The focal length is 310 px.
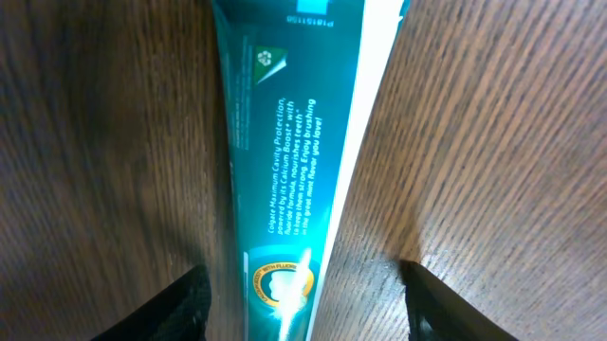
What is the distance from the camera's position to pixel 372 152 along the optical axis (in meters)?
0.075

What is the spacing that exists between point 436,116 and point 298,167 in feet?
0.112

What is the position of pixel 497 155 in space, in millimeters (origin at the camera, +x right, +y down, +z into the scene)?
(47, -3, 73)

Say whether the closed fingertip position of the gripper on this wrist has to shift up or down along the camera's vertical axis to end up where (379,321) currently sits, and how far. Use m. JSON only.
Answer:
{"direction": "down", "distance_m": 0.020}

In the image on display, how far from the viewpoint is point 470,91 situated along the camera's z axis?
0.216 feet

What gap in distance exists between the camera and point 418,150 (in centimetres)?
7.4

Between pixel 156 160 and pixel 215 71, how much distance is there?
2.9 cm

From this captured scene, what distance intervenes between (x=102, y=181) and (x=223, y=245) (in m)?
0.038

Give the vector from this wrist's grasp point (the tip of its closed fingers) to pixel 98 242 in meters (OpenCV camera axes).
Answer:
(-0.064, -0.012, 0.001)

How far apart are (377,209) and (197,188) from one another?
49 mm

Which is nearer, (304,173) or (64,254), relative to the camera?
(304,173)

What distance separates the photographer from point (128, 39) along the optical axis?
0.064 meters

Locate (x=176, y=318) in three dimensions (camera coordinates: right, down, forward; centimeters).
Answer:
(-2.9, 3.6, 7.3)

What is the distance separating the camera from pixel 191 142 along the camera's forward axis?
76 mm

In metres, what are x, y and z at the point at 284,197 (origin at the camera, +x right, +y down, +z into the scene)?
(-0.003, 0.006, 0.064)

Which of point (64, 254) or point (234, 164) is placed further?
point (64, 254)

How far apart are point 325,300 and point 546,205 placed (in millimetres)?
72

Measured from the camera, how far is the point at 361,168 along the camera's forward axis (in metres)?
0.077

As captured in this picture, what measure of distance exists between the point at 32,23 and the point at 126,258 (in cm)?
7.0

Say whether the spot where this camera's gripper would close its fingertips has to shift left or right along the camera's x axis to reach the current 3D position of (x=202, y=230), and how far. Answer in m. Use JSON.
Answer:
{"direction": "left", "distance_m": 0.029}

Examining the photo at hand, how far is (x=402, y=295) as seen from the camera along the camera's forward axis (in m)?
0.102

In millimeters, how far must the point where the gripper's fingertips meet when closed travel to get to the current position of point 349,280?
17

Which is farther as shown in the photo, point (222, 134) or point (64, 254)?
point (64, 254)

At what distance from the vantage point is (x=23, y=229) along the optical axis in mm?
95

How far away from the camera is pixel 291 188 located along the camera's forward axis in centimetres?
6.3
